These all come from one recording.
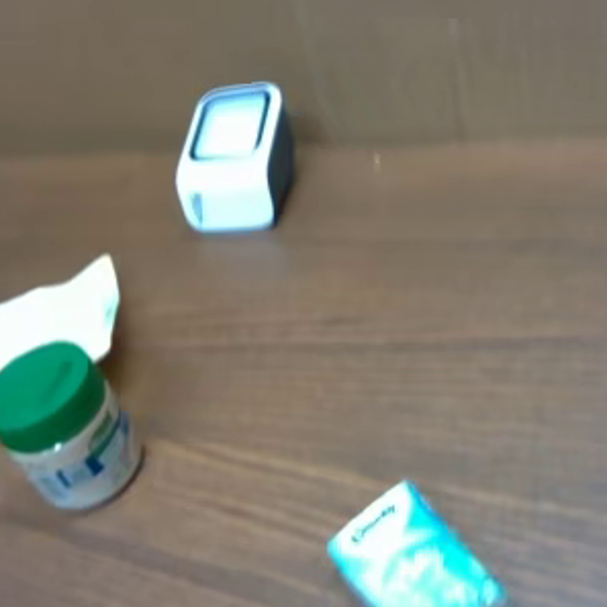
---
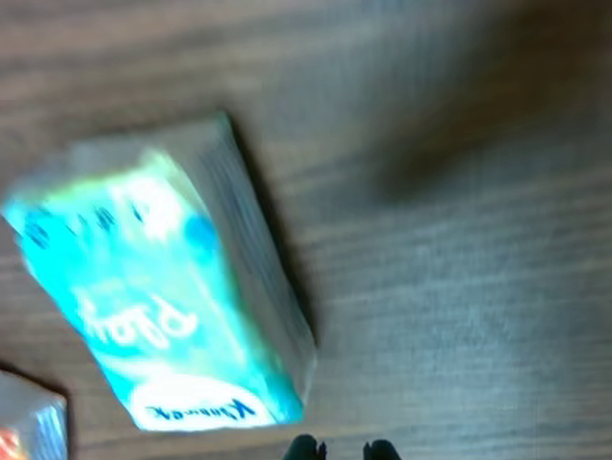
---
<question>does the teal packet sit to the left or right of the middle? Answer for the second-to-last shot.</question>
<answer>Right</answer>
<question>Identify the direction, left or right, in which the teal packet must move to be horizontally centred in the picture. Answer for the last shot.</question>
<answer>Right</answer>
